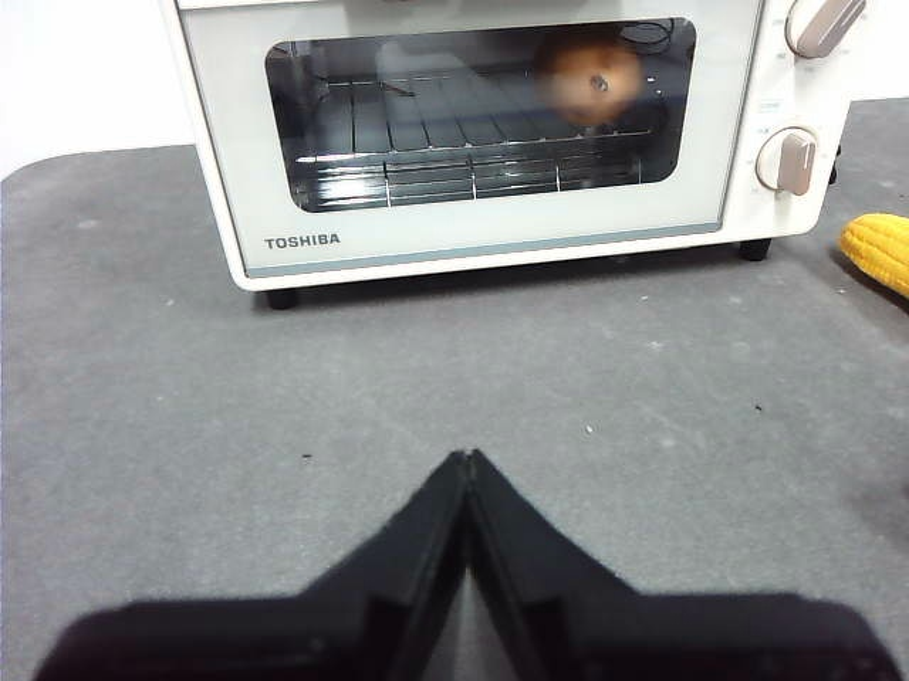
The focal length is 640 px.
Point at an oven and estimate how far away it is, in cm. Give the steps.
Pixel: (483, 248)
Edge pixels: (199, 155), (838, 155)
Size in pixels = 838 - 199 = 639 px
Actual size ≈ 35.9 cm
Depth = focal length × actual size / size in pixels = 640 × 35.9 / 639 = 36.0 cm
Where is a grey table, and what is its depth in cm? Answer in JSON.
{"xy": [215, 412], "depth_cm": 32.5}
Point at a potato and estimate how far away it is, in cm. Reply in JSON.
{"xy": [592, 78], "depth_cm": 34.6}
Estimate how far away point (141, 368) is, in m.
0.357
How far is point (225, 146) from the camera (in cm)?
33.1
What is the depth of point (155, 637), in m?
0.053
